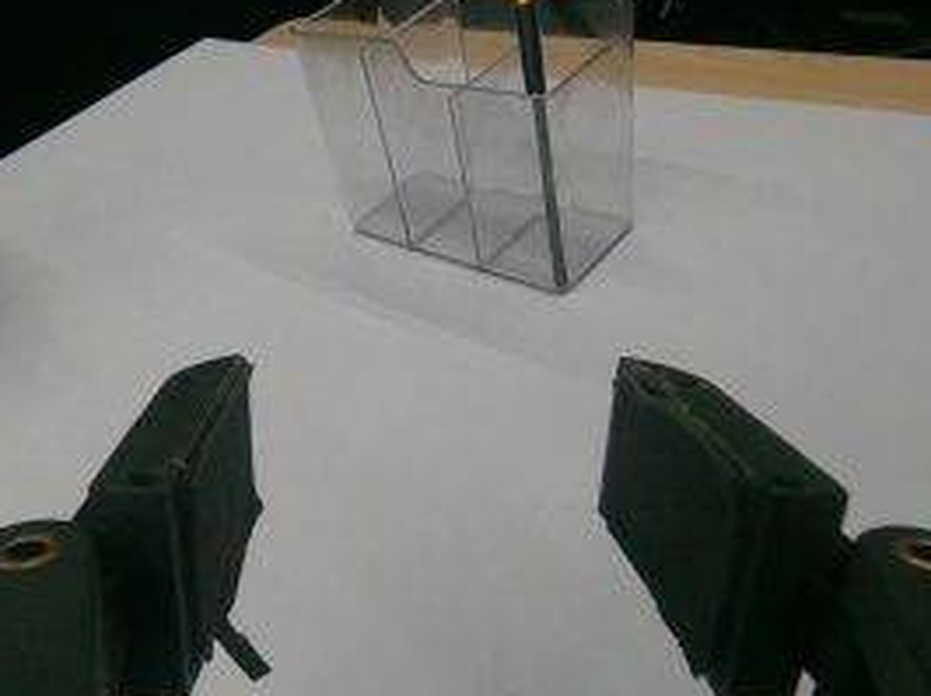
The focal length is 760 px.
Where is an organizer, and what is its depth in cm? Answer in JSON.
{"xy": [481, 162], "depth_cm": 29.1}
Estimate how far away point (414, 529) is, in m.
0.249
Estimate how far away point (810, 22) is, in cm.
151.6
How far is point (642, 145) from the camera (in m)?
0.378
